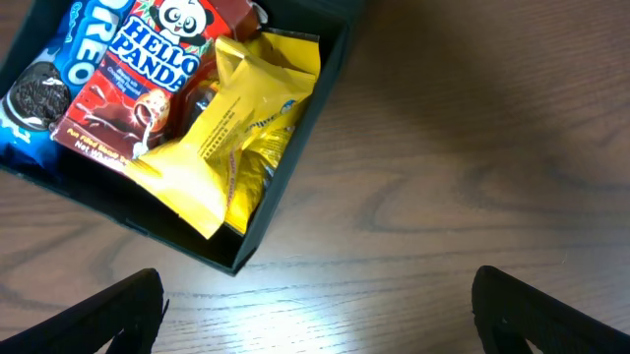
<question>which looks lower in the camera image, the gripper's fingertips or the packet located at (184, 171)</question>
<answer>the gripper's fingertips</answer>
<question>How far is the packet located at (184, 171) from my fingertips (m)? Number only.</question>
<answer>0.136</answer>
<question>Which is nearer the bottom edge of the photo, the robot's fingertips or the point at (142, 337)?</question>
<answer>the point at (142, 337)</answer>
